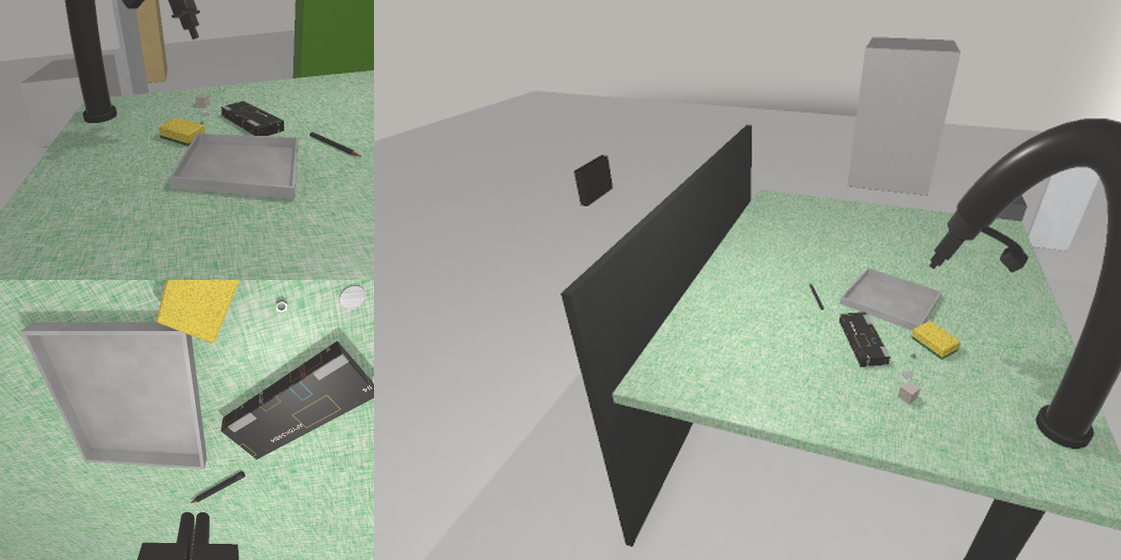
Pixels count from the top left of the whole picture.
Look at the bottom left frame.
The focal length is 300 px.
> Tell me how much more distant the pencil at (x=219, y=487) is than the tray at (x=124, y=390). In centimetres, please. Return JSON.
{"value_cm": 8.6}
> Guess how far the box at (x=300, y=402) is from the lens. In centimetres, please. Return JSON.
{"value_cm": 30.8}
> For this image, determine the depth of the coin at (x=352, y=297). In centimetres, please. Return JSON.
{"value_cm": 24.7}
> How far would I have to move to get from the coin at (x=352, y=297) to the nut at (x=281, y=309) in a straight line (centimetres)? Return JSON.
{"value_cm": 6.2}
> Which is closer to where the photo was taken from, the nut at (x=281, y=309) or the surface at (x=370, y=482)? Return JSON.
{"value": "nut at (x=281, y=309)"}
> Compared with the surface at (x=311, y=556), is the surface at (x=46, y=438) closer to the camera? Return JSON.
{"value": true}
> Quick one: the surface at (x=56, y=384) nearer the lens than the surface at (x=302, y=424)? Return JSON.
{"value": false}
